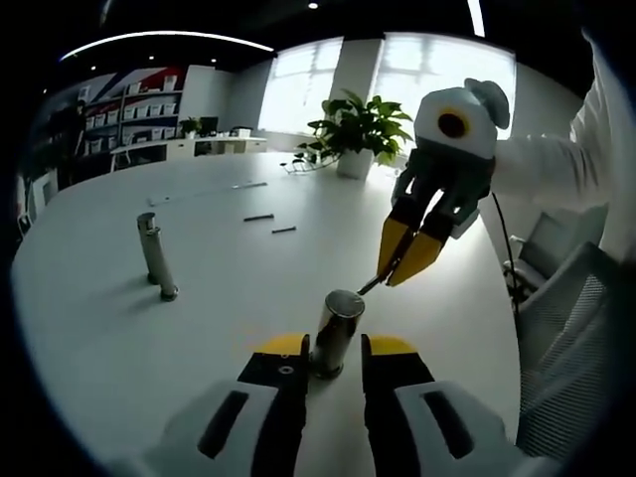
Of the short upright metal pin seen at <337, 318> and the potted plant seen at <357, 128>, the camera is closer to the short upright metal pin.
The distance between the lens and the spot at pixel <272, 167> is 710 mm.
Given the spot at pixel <424, 358> and the spot at pixel <405, 108>, the farther one from the lens is the spot at pixel <405, 108>.
